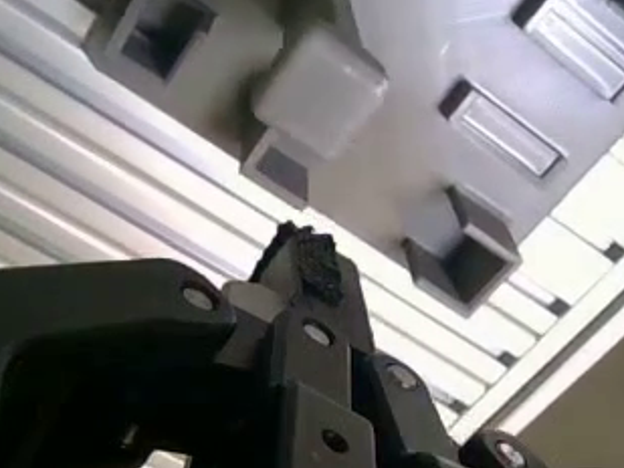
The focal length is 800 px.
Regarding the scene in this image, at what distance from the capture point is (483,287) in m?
0.36

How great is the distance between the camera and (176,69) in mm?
314

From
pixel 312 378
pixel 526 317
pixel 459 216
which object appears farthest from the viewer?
pixel 526 317

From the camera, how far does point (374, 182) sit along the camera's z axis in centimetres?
37.4

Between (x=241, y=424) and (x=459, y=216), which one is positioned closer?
(x=241, y=424)

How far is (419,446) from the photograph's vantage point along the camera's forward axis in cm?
10.5

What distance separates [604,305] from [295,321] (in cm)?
33.9

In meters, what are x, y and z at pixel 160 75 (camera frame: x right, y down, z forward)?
(-0.059, -0.061, 0.315)

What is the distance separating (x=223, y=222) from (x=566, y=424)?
121.3 cm

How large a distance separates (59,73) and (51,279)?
0.926 feet

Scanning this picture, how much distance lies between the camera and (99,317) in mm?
92

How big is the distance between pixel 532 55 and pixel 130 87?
17.3cm

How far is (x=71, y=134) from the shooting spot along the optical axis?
367 mm

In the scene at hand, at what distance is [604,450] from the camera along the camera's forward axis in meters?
1.48

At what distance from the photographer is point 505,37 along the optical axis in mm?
345

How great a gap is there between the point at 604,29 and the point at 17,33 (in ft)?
0.81

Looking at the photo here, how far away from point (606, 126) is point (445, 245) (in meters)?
0.09

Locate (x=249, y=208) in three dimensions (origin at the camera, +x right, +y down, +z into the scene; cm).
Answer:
(-3.0, -1.1, 38.6)

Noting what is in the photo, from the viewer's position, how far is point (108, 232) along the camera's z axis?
0.39 meters

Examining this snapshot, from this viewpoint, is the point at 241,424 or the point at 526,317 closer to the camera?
the point at 241,424

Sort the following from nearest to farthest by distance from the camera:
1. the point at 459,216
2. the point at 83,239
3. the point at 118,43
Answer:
the point at 118,43 < the point at 459,216 < the point at 83,239

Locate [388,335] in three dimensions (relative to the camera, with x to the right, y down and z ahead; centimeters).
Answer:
(4.0, 5.5, 42.2)
